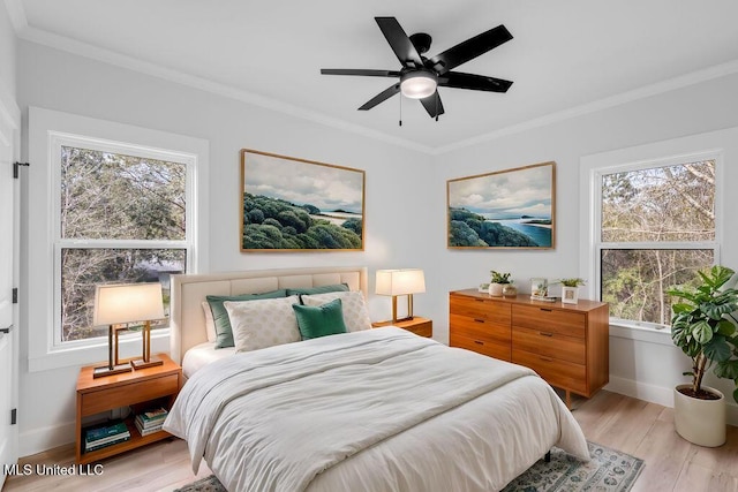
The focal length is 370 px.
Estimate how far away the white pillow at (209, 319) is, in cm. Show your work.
Opposite edges: (206, 300), (212, 342)
True size ≈ 32.8 cm
Size in the image = √((212 - 206)² + (342 - 300)²) = 42 px
Depth = focal length · true size / size in the image = 370 · 32.8 / 42 = 289.0 cm
